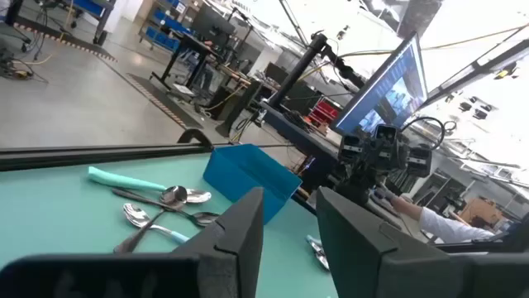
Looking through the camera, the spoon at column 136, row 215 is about 34.6 cm away.
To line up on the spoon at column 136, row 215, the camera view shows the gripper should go down.
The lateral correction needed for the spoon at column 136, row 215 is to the left.
